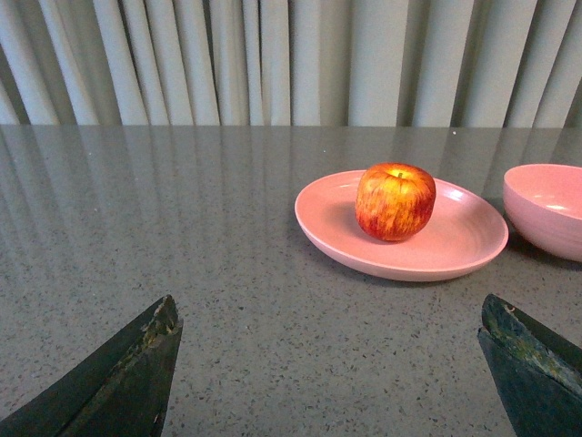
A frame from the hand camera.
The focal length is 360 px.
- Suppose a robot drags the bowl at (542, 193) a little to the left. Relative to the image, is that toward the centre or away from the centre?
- Toward the centre.
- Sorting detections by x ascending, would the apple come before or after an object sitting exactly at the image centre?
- After.
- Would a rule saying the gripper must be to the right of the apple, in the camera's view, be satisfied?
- No.
